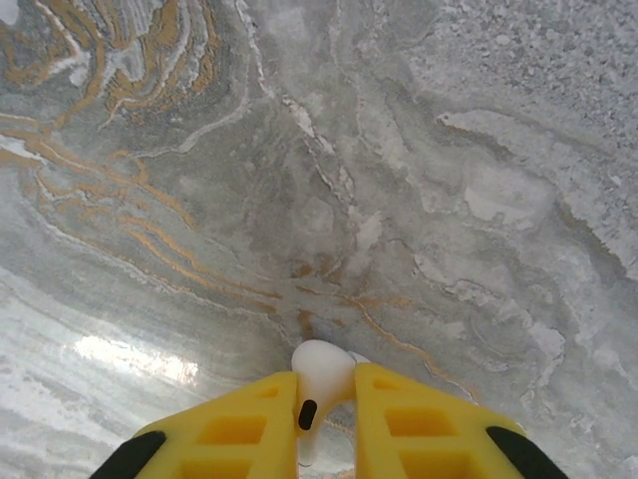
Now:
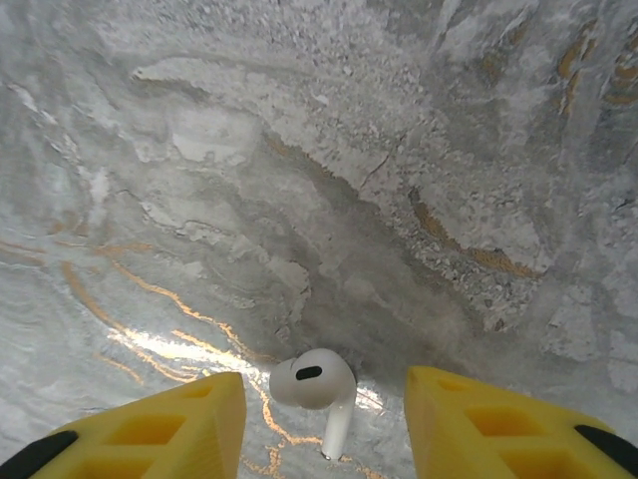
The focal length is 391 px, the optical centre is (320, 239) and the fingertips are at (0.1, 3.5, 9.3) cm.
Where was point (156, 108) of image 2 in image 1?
[454, 158]
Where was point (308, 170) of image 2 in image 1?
[588, 244]
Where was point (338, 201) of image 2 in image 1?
[607, 276]
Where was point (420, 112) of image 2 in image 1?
out of view
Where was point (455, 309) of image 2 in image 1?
out of view
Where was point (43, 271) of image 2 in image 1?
[273, 320]
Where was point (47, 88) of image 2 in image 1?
[332, 112]
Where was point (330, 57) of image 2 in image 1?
[632, 142]
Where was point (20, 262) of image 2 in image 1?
[244, 307]
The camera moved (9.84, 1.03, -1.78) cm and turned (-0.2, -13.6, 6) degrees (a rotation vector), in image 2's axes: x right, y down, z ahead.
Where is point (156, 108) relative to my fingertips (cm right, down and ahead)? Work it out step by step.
In image 1: (454, 158)
Lens distortion: small
Corrected for the turn = (454, 158) rotated by (0.2, 13.6, -6) degrees = (558, 126)
Disparity in x = 558 - 156 = 402 px
Pixels from centre = 558 - 320 = 238 px
Depth = (focal length * move right - pixels from centre * move ahead) / disparity = (391 * 9.84 - 238 * (-1.78)) / 402 = (3847.44 - (-423.64)) / 402 = 4271.08 / 402 = 10.6 cm
Right of the camera = (x - centre x) * depth / focal length = (156 - 320) * 10.6 / 391 = -4.4 cm
Down from the camera = (y - centre y) * depth / focal length = (108 - 239) * 10.6 / 391 = -3.6 cm
From the fingertips = (right, down, depth) - fingertips = (-4.4, -3.6, 10.6) - (0.1, 3.5, 9.3) = (-4.5, -7.1, 1.3) cm
Between the fingers? no
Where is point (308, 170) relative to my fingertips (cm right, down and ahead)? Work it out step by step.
In image 1: (588, 244)
Lens distortion: small
Corrected for the turn = (588, 244) rotated by (0.2, 13.6, -6) degrees = (753, 203)
Disparity in x = 753 - 308 = 445 px
Pixels from centre = 753 - 320 = 433 px
Depth = (focal length * move right - pixels from centre * move ahead) / disparity = (391 * 9.84 - 433 * (-1.78)) / 445 = (3847.44 - (-770.74)) / 445 = 4618.18 / 445 = 10.4 cm
Right of the camera = (x - centre x) * depth / focal length = (308 - 320) * 10.4 / 391 = -0.3 cm
Down from the camera = (y - centre y) * depth / focal length = (170 - 239) * 10.4 / 391 = -1.8 cm
From the fingertips = (right, down, depth) - fingertips = (-0.3, -1.8, 10.4) - (0.1, 3.5, 9.3) = (-0.4, -5.3, 1.1) cm
Between the fingers? no
